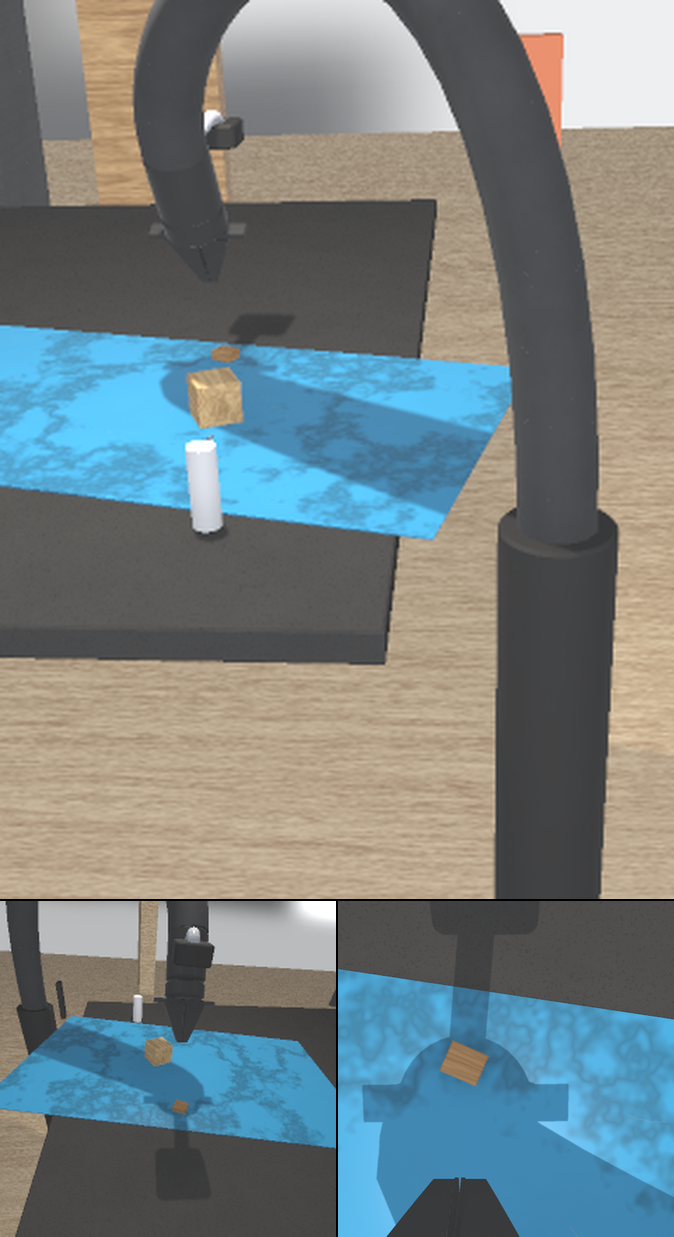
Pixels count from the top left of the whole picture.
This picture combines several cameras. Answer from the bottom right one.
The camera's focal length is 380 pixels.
What is the depth value of the block located at (x=464, y=1063) (m)? approx. 0.211 meters
In the actual world, the block located at (x=464, y=1063) is how far from the point at (x=478, y=956) (m)? approx. 0.066 meters
how far away is the point at (x=611, y=1167) from the camera in this shot
[m] approx. 0.226 meters
how far the point at (x=474, y=966) from the point at (x=355, y=991)
[m] approx. 0.071 meters
For this image, determine the depth of the point at (x=569, y=1219). [m] approx. 0.224 meters
How far is the point at (x=579, y=1051) to the point at (x=569, y=1219) (m)? approx. 0.099 meters
How far away from the viewer does the point at (x=478, y=956) sit (m)? approx. 0.225 meters
